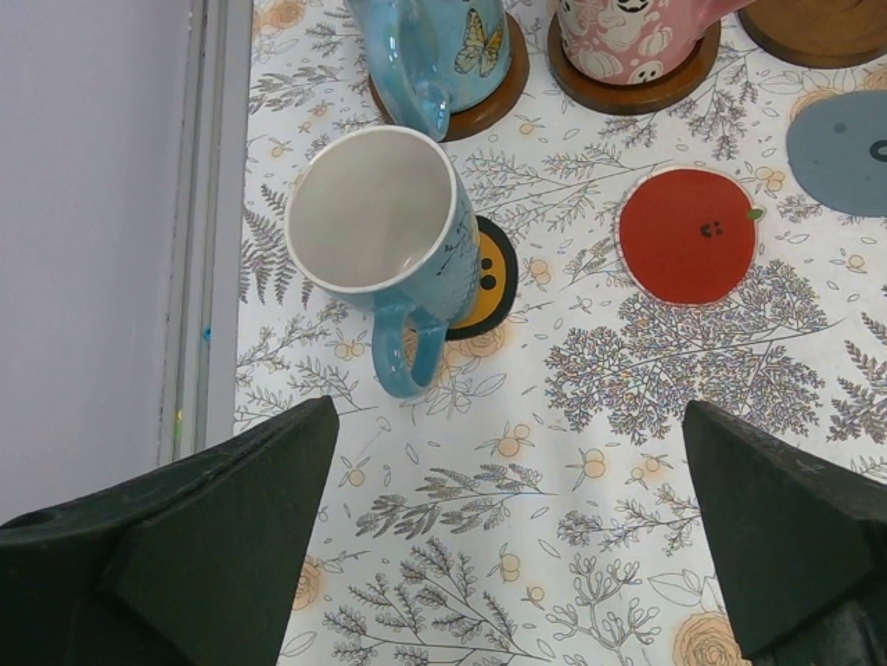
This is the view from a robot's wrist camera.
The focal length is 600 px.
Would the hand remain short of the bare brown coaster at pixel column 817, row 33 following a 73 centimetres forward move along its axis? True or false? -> false
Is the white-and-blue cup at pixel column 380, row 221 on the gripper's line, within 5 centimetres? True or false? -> false
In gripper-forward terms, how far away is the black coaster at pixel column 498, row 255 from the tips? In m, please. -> The black coaster at pixel column 498, row 255: 0.189 metres.
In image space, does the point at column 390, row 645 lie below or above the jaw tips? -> The point at column 390, row 645 appears below the jaw tips in the image.
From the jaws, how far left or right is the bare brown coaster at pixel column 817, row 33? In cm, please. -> 18.5 centimetres to the right, approximately.
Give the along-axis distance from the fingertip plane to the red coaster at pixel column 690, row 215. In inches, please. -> Still 7.8 inches.
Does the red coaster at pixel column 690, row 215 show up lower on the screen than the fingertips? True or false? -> False.
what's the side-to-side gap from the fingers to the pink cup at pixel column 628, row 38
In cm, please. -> Should be 6.4 centimetres to the right.
